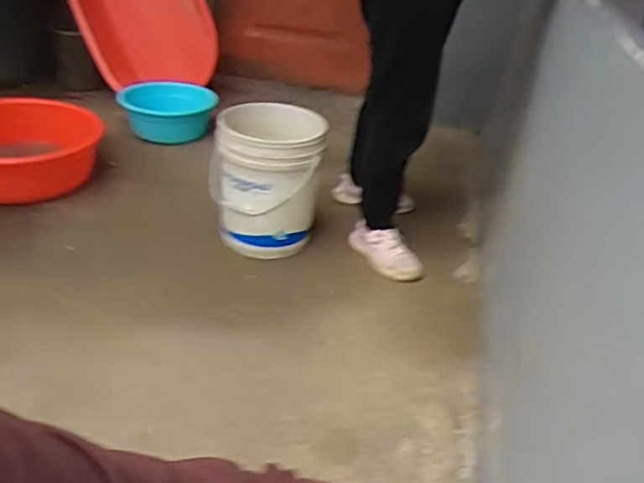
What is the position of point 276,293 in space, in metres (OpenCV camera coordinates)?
(-0.121, 0.138, 1.707)

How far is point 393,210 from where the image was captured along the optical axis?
6.480 ft

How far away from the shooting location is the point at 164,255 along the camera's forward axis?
1821mm

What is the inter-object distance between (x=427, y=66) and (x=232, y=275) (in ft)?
2.441

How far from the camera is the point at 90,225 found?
6.273ft

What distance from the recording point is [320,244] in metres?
1.883

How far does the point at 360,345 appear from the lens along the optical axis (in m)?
1.522

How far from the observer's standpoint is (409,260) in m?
1.761

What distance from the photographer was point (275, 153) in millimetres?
1640

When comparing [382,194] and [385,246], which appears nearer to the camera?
[385,246]

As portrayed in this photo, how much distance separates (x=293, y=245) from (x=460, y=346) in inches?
21.29

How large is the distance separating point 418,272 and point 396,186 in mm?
290

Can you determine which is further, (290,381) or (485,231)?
(485,231)

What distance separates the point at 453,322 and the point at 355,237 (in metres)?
0.395

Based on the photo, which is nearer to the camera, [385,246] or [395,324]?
[395,324]

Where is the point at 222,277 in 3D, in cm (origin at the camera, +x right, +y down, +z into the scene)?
(-26.9, 9.7, 175.1)

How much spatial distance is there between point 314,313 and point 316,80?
4.879ft

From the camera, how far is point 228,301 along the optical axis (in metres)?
1.659

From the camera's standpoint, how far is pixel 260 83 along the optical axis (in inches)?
112.75

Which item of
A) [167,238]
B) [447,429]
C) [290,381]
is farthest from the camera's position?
[167,238]

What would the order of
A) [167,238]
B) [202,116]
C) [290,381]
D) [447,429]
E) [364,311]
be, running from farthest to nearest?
1. [202,116]
2. [167,238]
3. [364,311]
4. [290,381]
5. [447,429]

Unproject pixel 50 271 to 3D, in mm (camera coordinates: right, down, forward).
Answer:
(-744, 82, 1772)

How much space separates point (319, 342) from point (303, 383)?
107 millimetres
